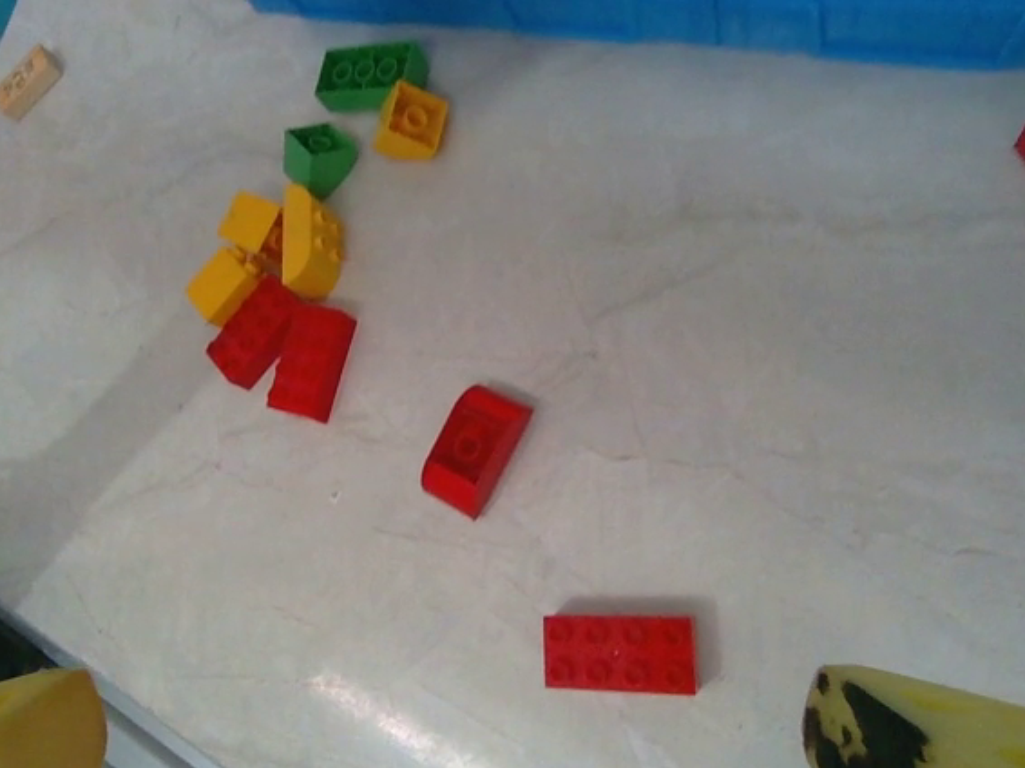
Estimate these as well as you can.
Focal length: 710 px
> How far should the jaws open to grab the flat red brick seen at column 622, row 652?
0.032 m
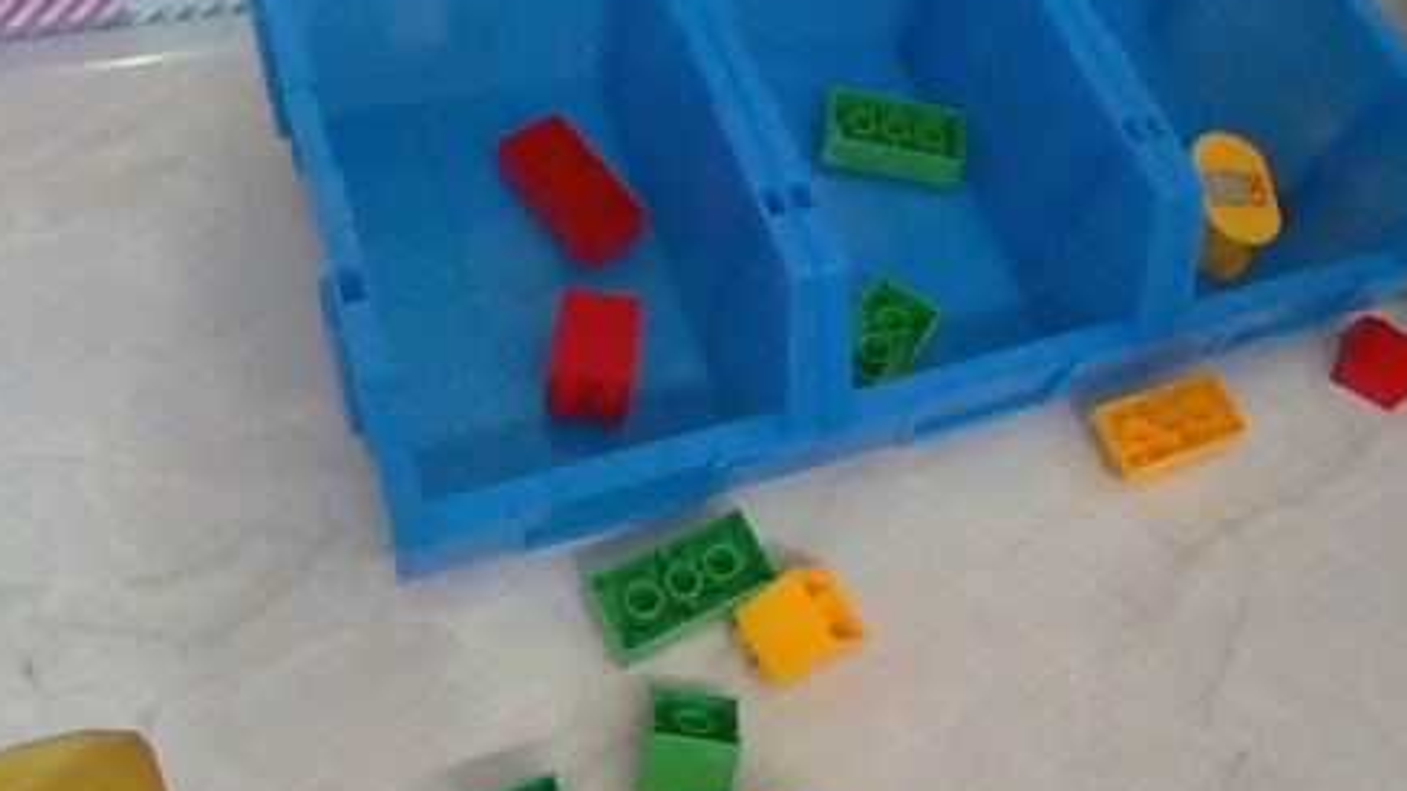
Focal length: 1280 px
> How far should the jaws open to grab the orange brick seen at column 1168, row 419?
0.034 m
